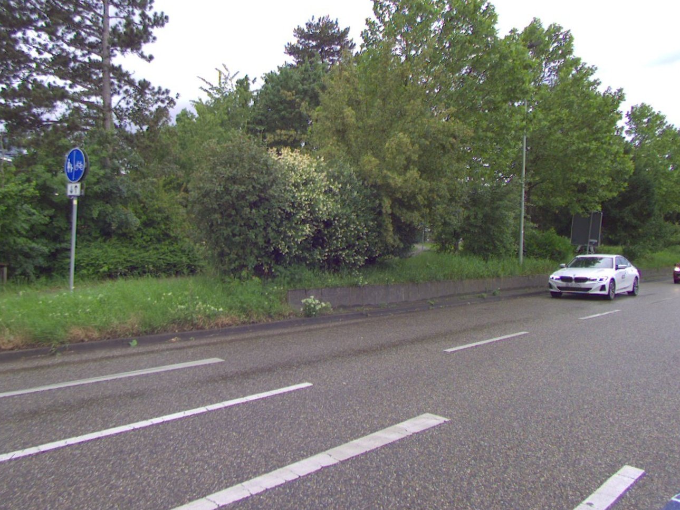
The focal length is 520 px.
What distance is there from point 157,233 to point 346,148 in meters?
7.87

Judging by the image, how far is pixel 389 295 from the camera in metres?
13.9

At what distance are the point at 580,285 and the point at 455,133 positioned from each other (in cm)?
716

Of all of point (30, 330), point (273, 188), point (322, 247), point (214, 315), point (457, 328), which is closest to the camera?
point (30, 330)

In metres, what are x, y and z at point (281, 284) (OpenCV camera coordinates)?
(-1.30, 0.63, 11.50)

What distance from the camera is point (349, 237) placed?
1313cm

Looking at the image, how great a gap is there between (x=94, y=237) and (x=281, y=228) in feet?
28.8

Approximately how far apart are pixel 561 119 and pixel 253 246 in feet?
55.2

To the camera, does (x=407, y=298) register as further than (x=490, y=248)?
No

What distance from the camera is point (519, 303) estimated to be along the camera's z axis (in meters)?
15.7

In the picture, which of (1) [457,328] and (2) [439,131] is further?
(2) [439,131]

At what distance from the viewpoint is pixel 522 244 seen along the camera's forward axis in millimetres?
20560

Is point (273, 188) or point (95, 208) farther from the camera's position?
point (95, 208)

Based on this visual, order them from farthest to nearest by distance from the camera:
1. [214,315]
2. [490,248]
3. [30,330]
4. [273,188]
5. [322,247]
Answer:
[490,248]
[322,247]
[273,188]
[214,315]
[30,330]

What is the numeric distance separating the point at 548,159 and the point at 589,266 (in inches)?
380

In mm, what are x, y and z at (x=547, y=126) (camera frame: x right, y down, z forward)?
(8412, -5085, 22774)

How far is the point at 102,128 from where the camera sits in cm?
1663

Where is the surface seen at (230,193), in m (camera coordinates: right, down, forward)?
(-2.30, -1.25, 10.79)

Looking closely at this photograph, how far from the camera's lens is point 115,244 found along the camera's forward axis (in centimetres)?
1695

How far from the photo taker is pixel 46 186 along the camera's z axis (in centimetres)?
1653

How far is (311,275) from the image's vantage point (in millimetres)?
11801

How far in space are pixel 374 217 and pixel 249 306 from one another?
4.85 metres

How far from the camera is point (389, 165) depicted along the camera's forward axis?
14.7 meters
